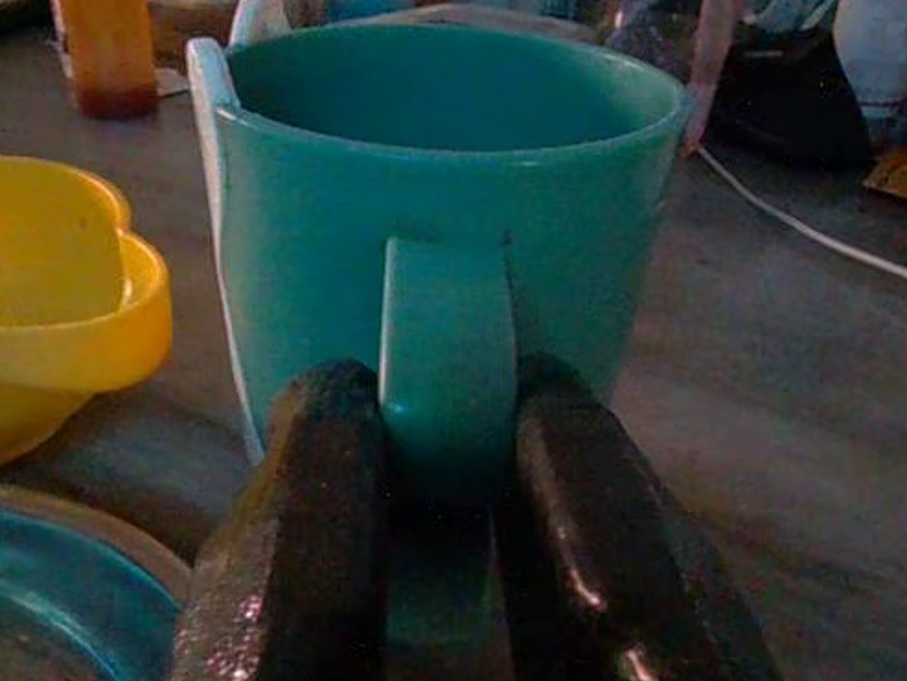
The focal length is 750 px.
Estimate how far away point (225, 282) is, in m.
0.130
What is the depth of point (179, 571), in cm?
13.2
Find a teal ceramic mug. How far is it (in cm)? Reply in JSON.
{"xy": [435, 196], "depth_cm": 9.2}
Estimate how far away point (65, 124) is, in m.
0.412
